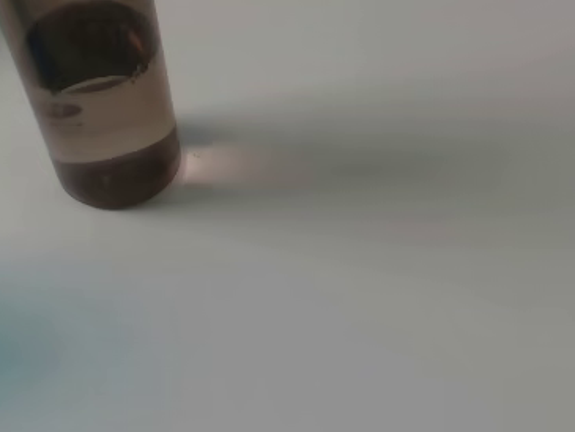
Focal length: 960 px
For this image, determine the depth of the smoky grey-brown bottle at (85, 10). I need it in m.
Answer:
0.366m
Find the depth of the spot at pixel (74, 131). I need it in m.
Answer:
0.418m
Give me the range from the camera to the white bench at (471, 248). I need it in m.
Answer:
0.440m
I want to know how far the spot at pixel (541, 328) is from the camera. I need it in m.
Answer:
0.414m
